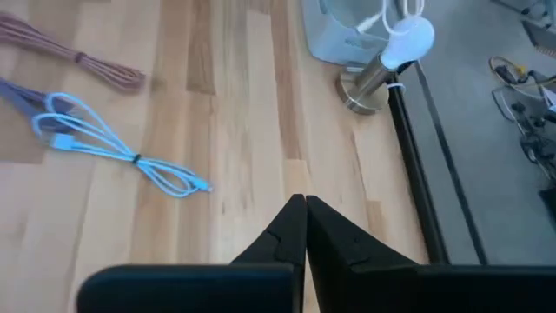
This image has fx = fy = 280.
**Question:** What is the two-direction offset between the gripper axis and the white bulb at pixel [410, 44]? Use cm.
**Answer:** Right 16.9 centimetres, then up 6.6 centimetres

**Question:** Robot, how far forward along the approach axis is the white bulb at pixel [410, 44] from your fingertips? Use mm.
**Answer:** 320 millimetres

